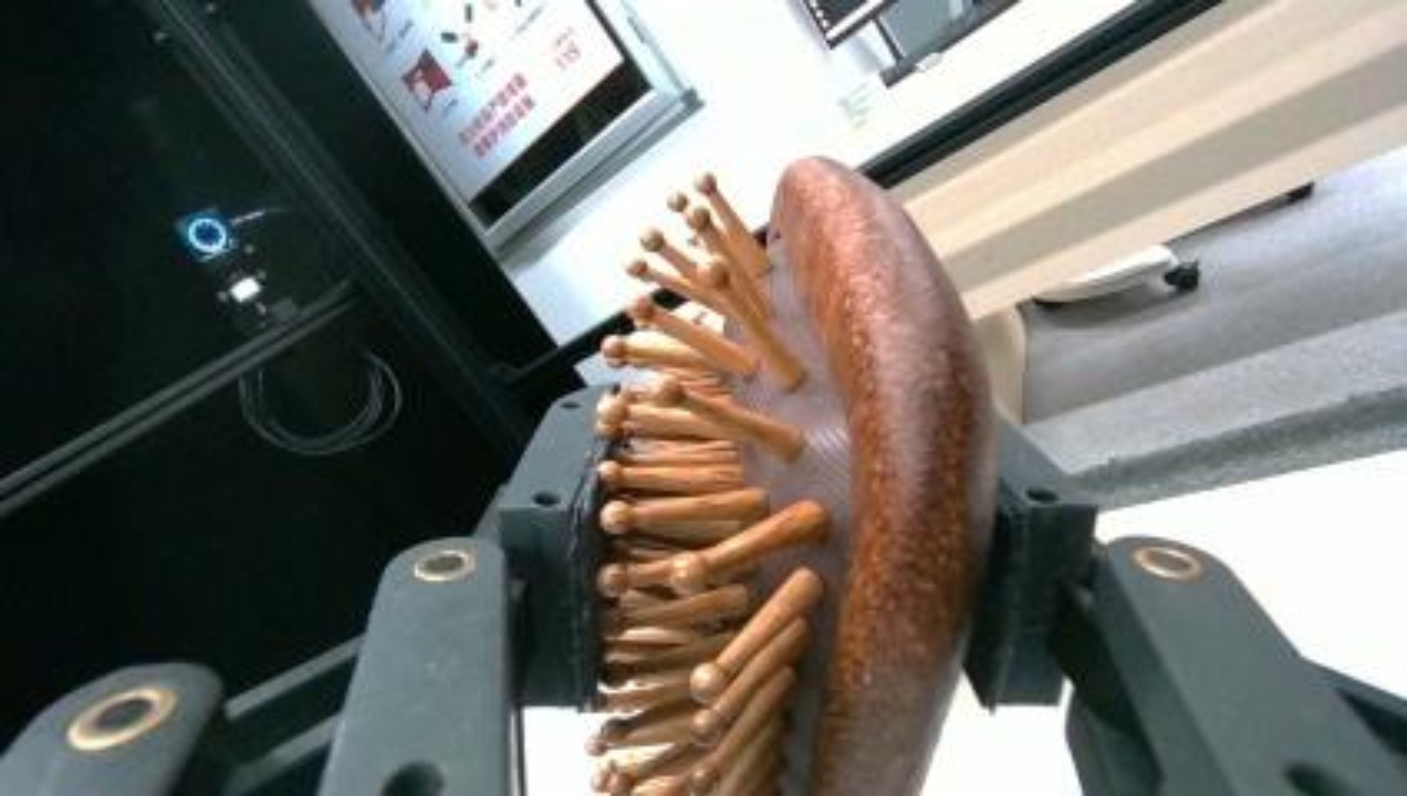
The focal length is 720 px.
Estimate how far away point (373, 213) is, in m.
1.360
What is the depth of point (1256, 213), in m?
1.620
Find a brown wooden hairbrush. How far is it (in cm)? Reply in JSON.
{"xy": [788, 578], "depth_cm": 8.7}
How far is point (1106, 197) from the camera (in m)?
1.121
